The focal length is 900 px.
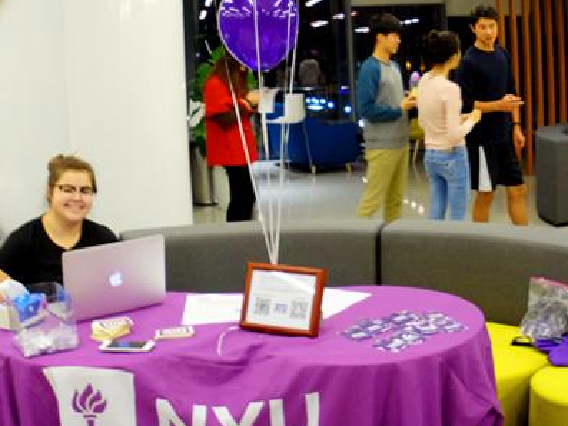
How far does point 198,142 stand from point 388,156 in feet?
13.2

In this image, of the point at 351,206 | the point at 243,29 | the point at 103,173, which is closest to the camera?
the point at 243,29

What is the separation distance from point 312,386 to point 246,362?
193 mm

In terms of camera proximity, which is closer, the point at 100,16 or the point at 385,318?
the point at 385,318

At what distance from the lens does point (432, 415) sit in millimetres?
2312

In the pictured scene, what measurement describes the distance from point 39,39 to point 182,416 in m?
2.45

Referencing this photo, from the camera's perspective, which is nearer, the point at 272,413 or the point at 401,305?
the point at 272,413

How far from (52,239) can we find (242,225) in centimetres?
105

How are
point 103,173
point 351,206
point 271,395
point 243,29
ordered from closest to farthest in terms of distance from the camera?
point 271,395, point 243,29, point 103,173, point 351,206

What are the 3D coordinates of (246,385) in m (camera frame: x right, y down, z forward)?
(-0.10, 0.44, 2.32)

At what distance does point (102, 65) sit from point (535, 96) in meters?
8.25

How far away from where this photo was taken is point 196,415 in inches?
91.3

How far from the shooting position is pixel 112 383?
236 cm

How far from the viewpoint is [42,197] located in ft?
14.3

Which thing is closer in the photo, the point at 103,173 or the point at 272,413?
the point at 272,413

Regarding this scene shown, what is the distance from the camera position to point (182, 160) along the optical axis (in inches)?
167

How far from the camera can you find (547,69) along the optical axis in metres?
11.3

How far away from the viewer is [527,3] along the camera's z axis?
35.7 ft

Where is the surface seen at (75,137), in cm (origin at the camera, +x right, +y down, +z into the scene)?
(-99, -36, 425)

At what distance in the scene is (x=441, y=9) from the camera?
1313 centimetres

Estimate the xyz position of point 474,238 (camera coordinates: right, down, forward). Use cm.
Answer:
(74, 10, 352)

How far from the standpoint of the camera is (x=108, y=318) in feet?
8.88

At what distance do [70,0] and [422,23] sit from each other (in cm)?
978
